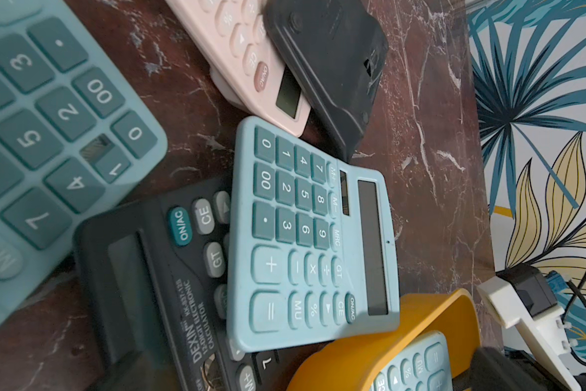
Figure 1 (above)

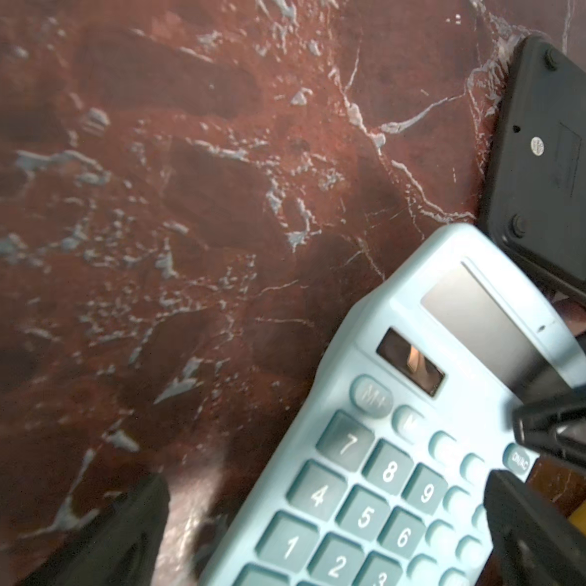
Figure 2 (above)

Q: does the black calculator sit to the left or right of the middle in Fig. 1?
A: left
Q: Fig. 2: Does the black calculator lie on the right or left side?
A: right
